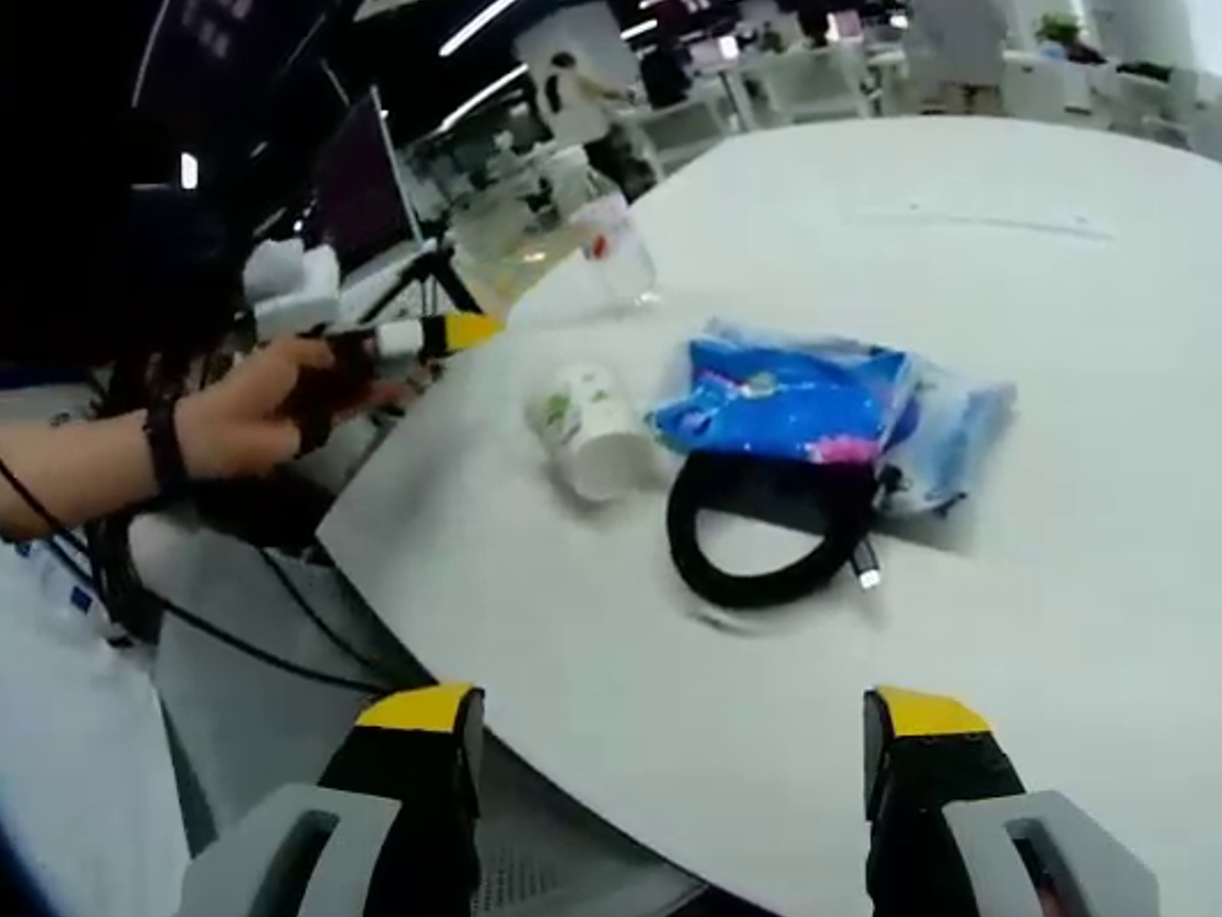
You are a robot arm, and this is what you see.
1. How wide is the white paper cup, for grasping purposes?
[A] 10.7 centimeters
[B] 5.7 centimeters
[B] 5.7 centimeters
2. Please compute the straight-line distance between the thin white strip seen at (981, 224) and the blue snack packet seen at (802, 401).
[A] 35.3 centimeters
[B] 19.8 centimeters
[A] 35.3 centimeters
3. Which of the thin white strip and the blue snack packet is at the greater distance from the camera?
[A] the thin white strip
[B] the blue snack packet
[A] the thin white strip
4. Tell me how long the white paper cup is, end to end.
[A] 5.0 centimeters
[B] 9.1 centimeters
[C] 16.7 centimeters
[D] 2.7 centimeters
[B] 9.1 centimeters
